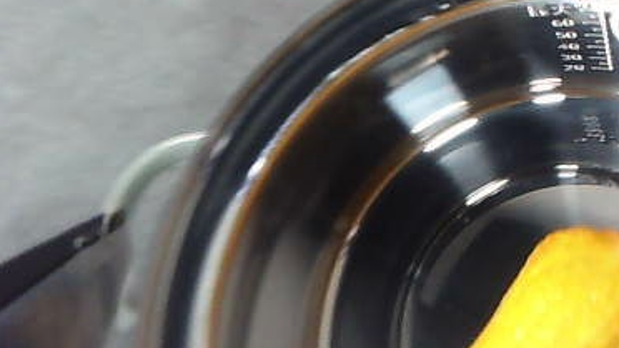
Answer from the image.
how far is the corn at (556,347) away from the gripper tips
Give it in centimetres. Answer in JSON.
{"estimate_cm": 12.4}
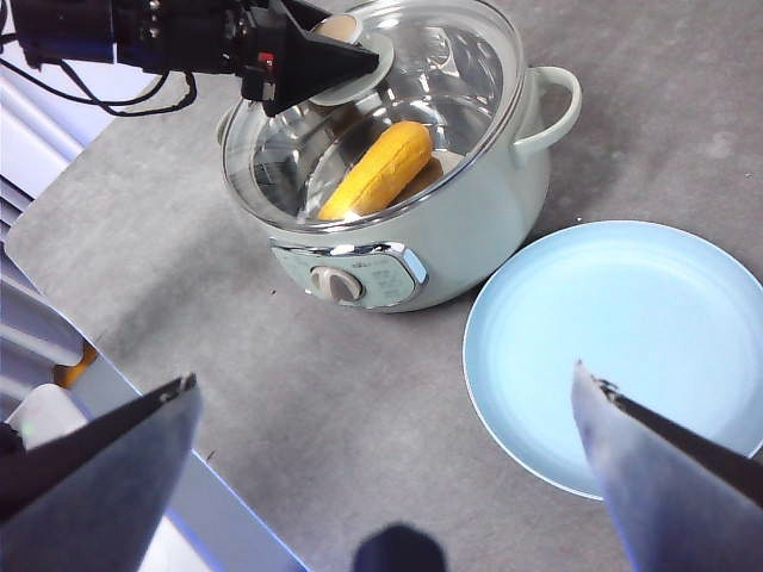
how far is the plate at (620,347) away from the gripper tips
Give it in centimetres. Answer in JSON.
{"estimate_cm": 29.4}
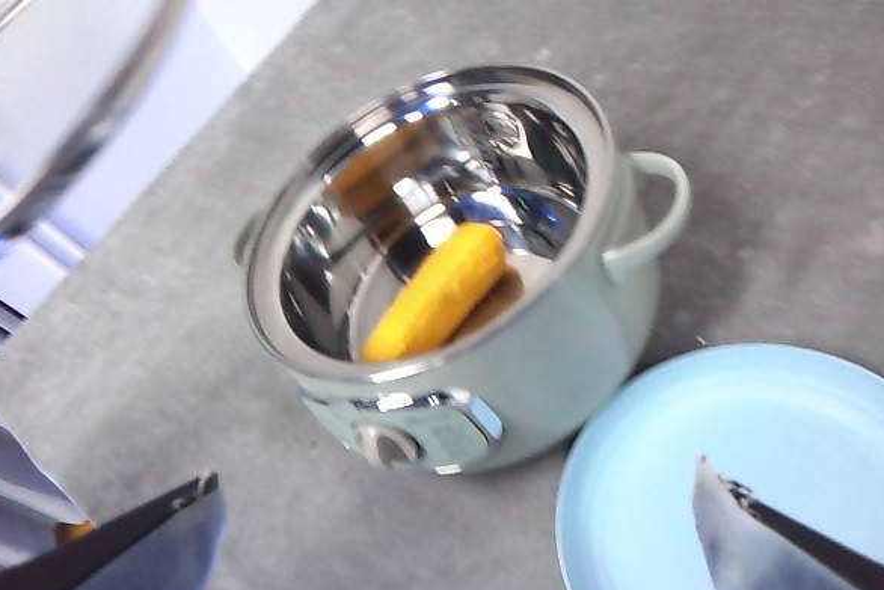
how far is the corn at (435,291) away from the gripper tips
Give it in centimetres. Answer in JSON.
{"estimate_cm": 30.2}
